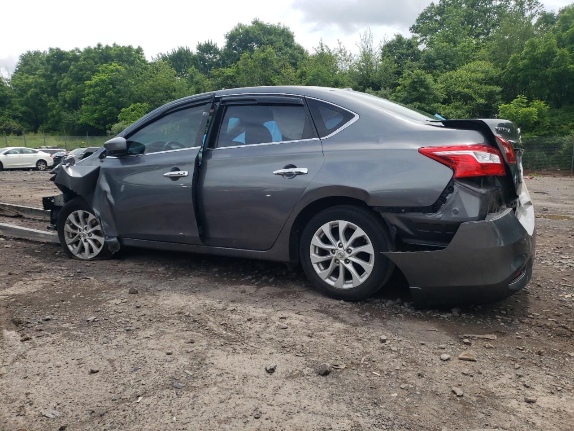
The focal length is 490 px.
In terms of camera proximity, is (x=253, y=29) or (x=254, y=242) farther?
(x=253, y=29)

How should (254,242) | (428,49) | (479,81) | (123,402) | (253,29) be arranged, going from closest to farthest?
(123,402), (254,242), (479,81), (428,49), (253,29)

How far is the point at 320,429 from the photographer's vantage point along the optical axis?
214cm

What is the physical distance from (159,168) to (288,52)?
6494cm

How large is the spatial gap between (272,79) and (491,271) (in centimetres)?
4318

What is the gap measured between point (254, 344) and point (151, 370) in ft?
2.12

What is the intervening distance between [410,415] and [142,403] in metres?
1.27

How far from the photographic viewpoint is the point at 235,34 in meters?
78.3

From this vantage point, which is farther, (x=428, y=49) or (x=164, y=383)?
(x=428, y=49)

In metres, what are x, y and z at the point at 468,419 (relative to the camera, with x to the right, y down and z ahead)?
(0.82, 0.92, 2.21)

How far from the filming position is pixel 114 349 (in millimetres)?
2986

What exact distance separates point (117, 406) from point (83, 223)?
3240 mm

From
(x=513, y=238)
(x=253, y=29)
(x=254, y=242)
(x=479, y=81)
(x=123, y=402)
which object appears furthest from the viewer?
(x=253, y=29)

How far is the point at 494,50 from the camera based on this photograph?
33875 mm

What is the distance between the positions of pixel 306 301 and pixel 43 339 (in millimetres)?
1832

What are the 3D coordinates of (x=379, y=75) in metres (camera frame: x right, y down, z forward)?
(5.99, -9.09, 31.92)

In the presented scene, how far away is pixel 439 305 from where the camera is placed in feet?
11.5

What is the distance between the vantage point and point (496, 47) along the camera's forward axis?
33594 millimetres

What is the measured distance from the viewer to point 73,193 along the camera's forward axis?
5297 mm

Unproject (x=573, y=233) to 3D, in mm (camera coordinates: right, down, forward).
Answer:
(3536, 218, 6051)

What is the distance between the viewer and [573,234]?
6.00 meters

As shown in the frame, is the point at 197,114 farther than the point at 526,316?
Yes

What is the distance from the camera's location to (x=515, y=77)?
2798cm
